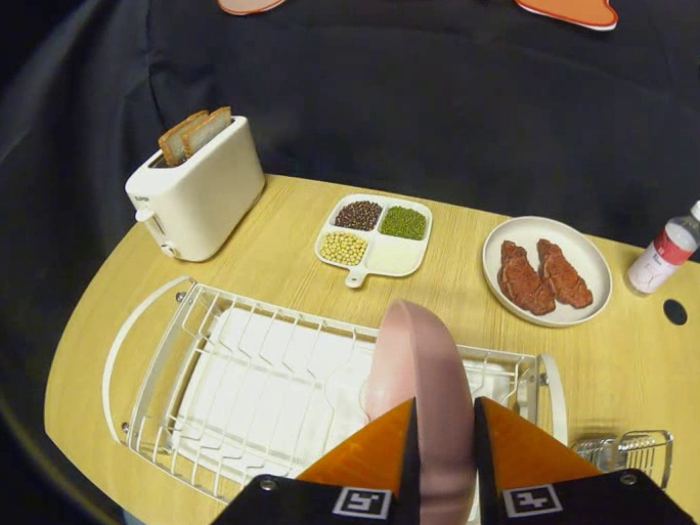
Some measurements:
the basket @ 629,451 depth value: 19.1 cm
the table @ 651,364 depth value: 28.3 cm
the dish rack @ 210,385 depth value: 33.5 cm
